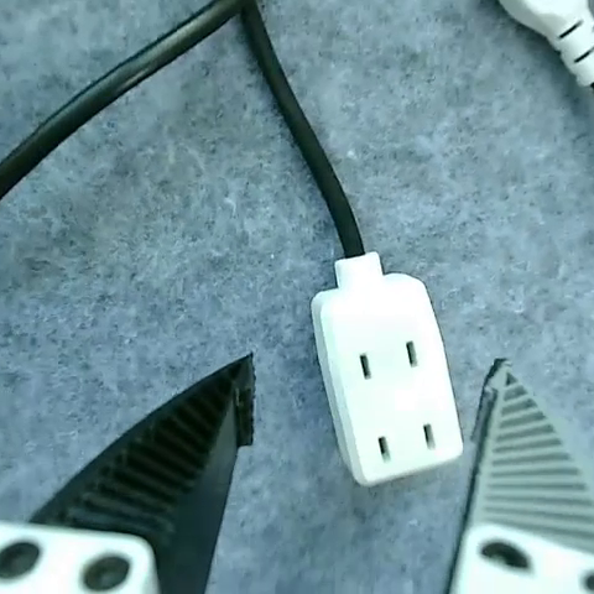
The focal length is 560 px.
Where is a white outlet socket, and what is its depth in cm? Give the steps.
Position in the image: (387, 385)
Opposite edges: (358, 257), (409, 474)
Size in the image = √((409 − 358)² + (474 − 257)²) = 223 px
Physical size ≈ 5.9 cm
Depth = focal length × physical size ÷ size in the image = 560 × 5.9 ÷ 223 = 14.8 cm
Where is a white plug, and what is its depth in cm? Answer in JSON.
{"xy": [555, 25], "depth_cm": 14.3}
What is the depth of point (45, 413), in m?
0.15
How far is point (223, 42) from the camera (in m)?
0.14
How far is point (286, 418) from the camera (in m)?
0.16
